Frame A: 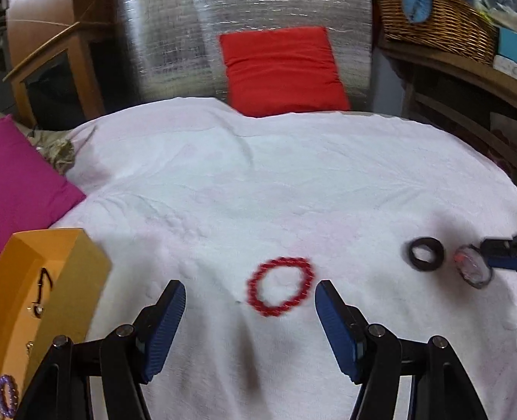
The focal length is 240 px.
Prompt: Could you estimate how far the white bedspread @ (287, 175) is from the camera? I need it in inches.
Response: 13.3 in.

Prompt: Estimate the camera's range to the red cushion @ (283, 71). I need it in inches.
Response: 26.5 in.

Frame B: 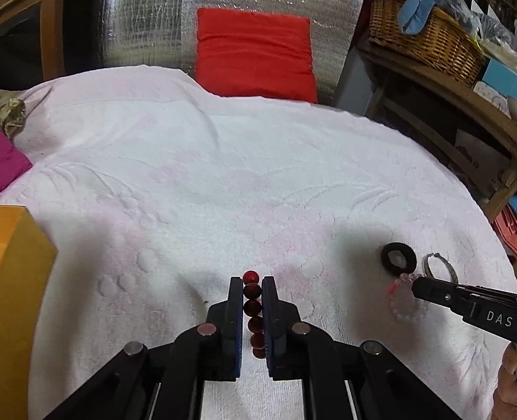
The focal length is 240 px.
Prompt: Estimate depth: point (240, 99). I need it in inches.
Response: 20.6 in.

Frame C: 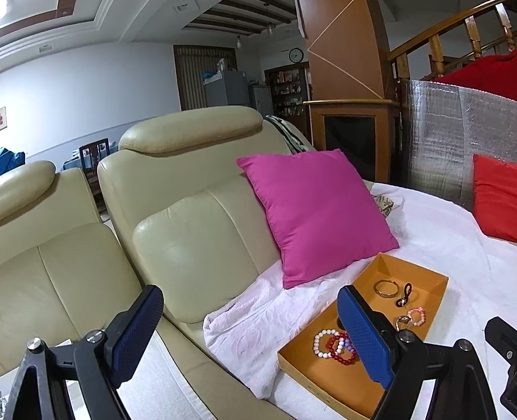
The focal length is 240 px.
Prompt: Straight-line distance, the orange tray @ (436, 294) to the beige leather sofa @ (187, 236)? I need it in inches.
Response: 24.6 in.

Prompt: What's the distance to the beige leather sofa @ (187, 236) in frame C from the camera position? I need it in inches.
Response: 21.6 in.

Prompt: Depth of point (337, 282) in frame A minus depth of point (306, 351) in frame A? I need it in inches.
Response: 1.7 in.

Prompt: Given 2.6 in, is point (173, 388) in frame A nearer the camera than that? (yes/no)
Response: No.

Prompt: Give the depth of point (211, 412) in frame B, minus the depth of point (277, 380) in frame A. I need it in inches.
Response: -1.3 in.

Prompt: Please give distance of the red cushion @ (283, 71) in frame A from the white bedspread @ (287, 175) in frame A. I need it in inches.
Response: 20.6 in.

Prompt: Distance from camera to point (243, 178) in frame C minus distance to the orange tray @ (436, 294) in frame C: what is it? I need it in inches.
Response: 11.5 in.

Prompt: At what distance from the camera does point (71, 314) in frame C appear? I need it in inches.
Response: 15.2 in.

